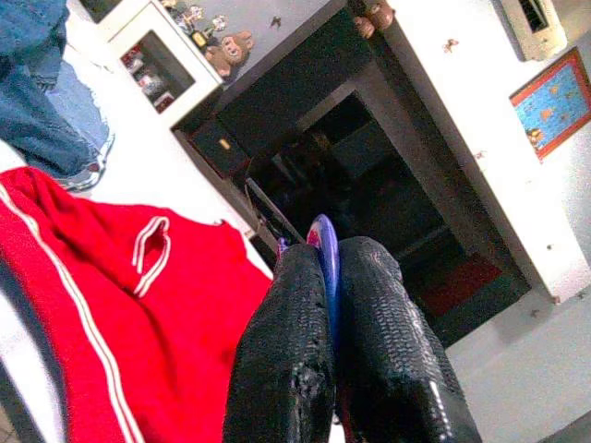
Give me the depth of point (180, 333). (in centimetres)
33.3
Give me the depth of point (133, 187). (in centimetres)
54.1
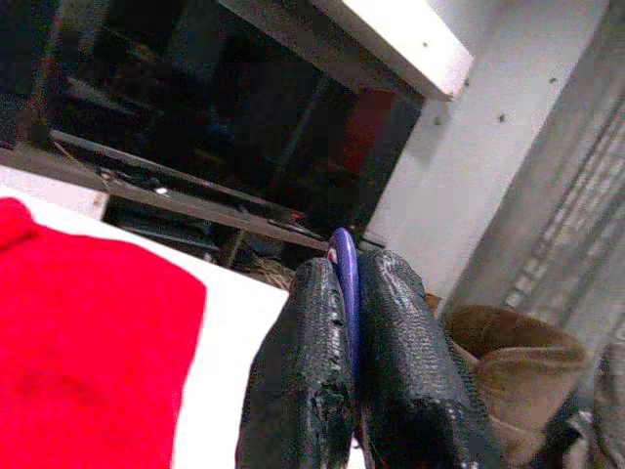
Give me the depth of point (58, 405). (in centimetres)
21.7
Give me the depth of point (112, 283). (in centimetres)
38.1
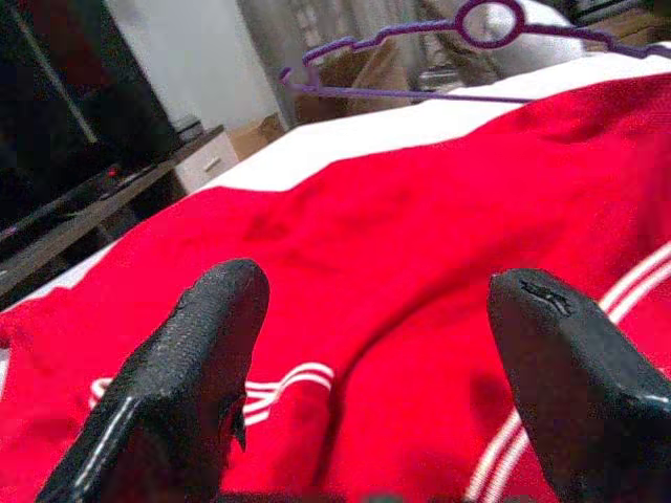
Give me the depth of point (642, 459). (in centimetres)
5.8
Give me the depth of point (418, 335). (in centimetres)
16.9
